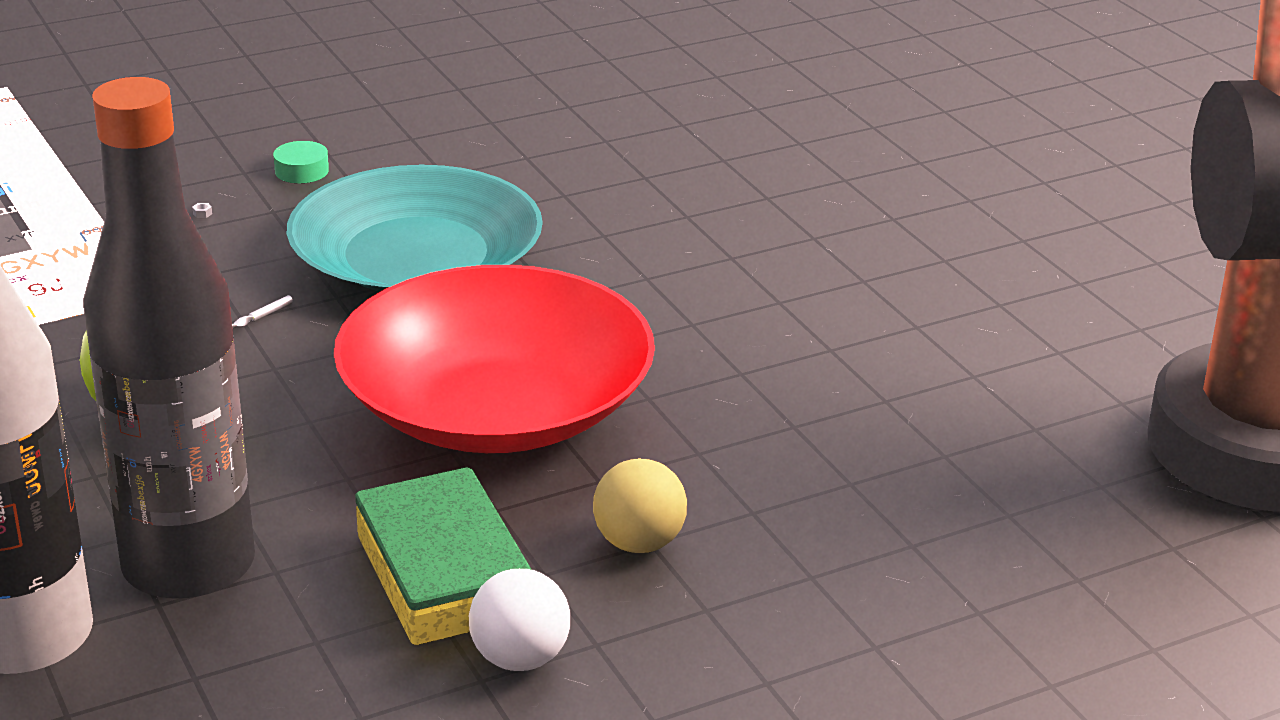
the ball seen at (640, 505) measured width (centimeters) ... 4.2
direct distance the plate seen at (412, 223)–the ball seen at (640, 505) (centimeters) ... 33.8
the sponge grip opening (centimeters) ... 5.9
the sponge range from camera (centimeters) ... 93.8
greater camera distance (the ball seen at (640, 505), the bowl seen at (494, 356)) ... bowl
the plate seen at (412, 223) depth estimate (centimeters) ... 123.0
